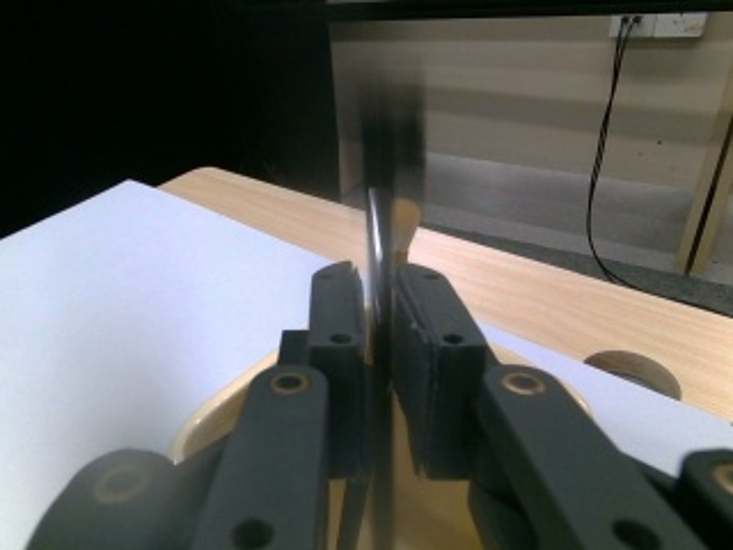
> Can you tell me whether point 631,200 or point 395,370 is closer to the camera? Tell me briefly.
Point 395,370, I think.
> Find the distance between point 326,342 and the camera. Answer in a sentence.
The depth is 77mm.
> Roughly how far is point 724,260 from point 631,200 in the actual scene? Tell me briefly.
About 255mm.
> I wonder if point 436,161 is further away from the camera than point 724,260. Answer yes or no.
Yes.
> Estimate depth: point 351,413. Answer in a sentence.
The camera is 78mm from point 351,413.
